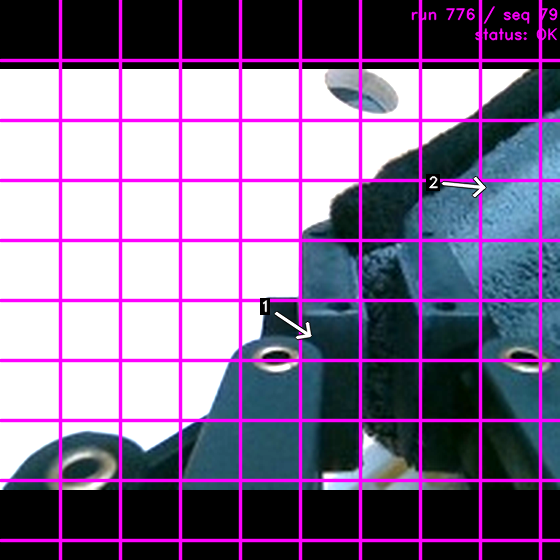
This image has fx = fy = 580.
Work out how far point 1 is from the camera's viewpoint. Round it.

3 inches

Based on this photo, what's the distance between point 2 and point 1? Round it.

3 inches

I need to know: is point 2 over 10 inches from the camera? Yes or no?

No

